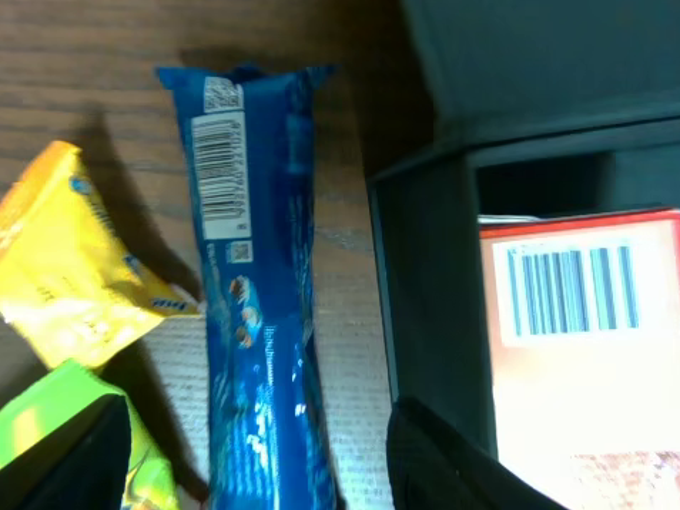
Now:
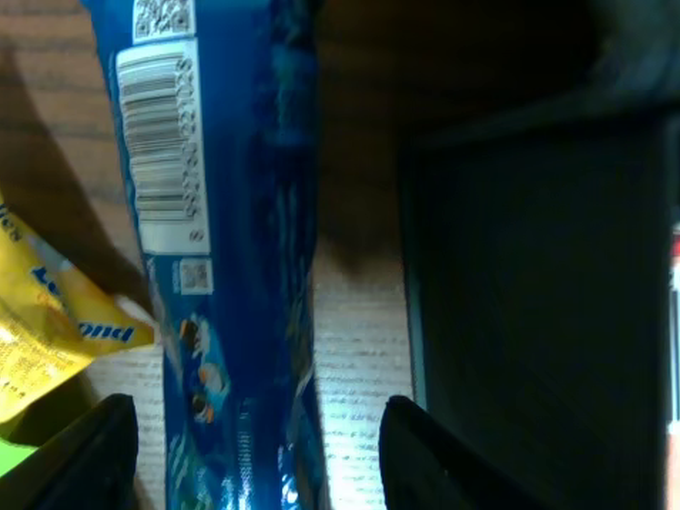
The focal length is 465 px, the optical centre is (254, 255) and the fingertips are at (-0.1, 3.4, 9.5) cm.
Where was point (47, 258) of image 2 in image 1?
[129, 253]
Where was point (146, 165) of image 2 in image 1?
[209, 185]
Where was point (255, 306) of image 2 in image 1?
[277, 272]
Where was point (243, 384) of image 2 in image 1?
[270, 318]
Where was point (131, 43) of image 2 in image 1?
[203, 113]
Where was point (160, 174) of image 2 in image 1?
[219, 189]
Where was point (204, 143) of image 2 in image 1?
[247, 170]
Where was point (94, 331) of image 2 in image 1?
[160, 303]
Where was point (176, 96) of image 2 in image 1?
[230, 143]
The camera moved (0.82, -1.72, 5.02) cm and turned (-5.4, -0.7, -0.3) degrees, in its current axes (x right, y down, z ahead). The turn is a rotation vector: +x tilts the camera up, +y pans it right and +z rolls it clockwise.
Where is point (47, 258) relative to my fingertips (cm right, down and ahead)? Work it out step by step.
Same point in image 1: (129, 253)
Lens distortion: small
Corrected for the turn = (129, 253) rotated by (5.4, 0.7, 0.3) degrees = (135, 208)
Shift in x = 135 - 47 = 88 px
Pixels from centre = 135 - 254 = -119 px
Depth = (focal length * move right - pixels from centre * move ahead) / shift = (465 * 0.82 - (-119) * 5.02) / 88 = (381.3 - (-597.38)) / 88 = 978.68 / 88 = 11.1 cm
Right of the camera = (x - centre x) * depth / focal length = (47 - 254) * 11.1 / 465 = -4.9 cm
Down from the camera = (y - centre y) * depth / focal length = (258 - 255) * 11.1 / 465 = 0.1 cm
From the fingertips = (right, down, depth) - fingertips = (-4.9, 0.1, 11.1) - (-0.1, 3.4, 9.5) = (-4.8, -3.3, 1.6) cm
Is that point where the fingertips would close? no
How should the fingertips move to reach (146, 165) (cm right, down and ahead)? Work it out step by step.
Same point in image 1: (209, 185)
Lens distortion: small
Corrected for the turn = (209, 185) rotated by (5.4, 0.7, 0.3) degrees = (214, 139)
Shift in x = 214 - 146 = 68 px
Pixels from centre = 214 - 254 = -40 px
Depth = (focal length * move right - pixels from centre * move ahead) / shift = (465 * 0.82 - (-40) * 5.02) / 68 = (381.3 - (-200.8)) / 68 = 582.1 / 68 = 8.6 cm
Right of the camera = (x - centre x) * depth / focal length = (146 - 254) * 8.6 / 465 = -2.0 cm
Down from the camera = (y - centre y) * depth / focal length = (165 - 255) * 8.6 / 465 = -1.7 cm
From the fingertips = (right, down, depth) - fingertips = (-2.0, -1.7, 8.6) - (-0.1, 3.4, 9.5) = (-1.9, -5.1, -0.9) cm
Is that point where the fingertips would close? no
